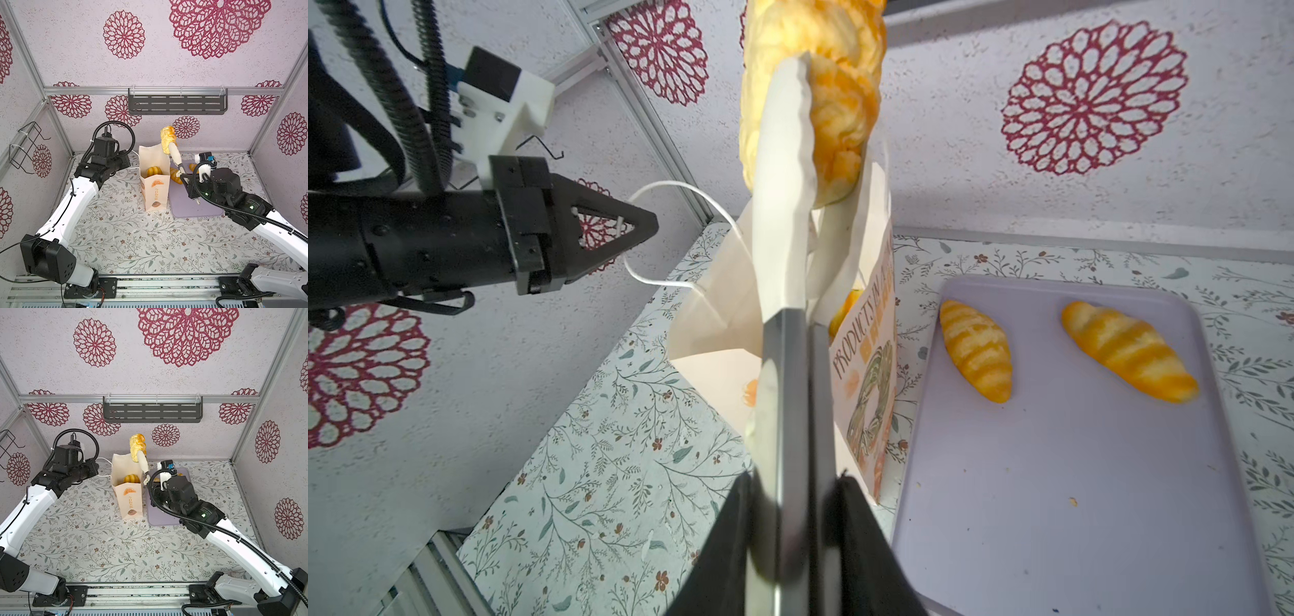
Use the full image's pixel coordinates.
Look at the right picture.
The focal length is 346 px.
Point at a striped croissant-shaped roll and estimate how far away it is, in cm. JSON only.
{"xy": [975, 348], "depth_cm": 40.5}
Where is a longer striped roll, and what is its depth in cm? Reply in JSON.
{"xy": [1130, 348], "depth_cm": 36.1}
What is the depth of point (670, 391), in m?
0.572
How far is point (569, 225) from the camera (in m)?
0.237
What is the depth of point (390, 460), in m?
0.497
